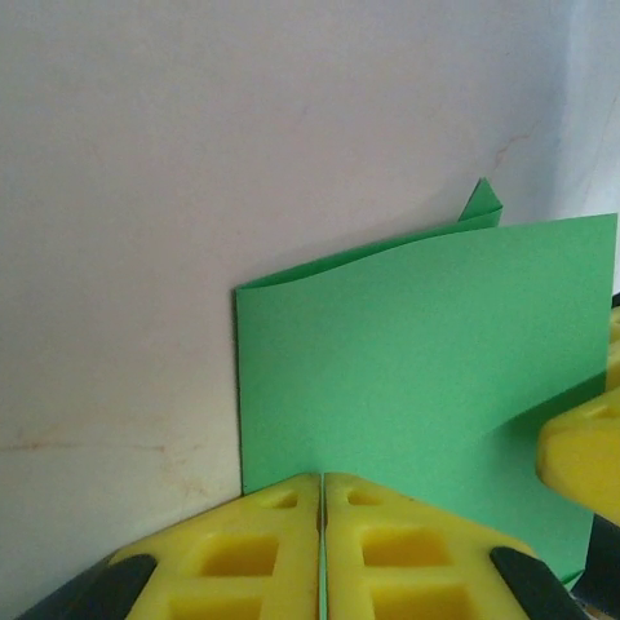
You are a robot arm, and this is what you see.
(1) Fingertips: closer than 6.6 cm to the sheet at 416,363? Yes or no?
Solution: yes
